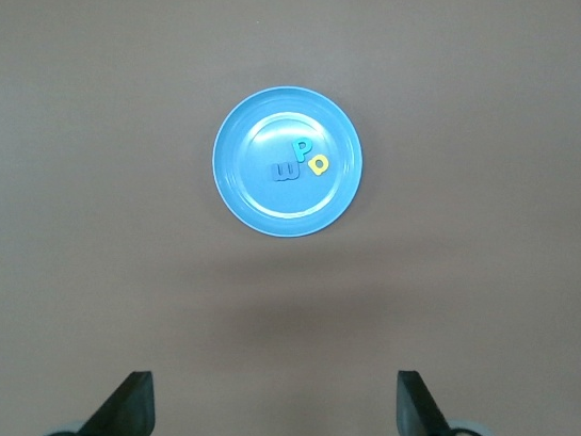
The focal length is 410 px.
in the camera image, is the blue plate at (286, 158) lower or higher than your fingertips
Higher.
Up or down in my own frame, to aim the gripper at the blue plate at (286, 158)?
Up.
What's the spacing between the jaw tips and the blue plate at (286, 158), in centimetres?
Approximately 42.7 cm.
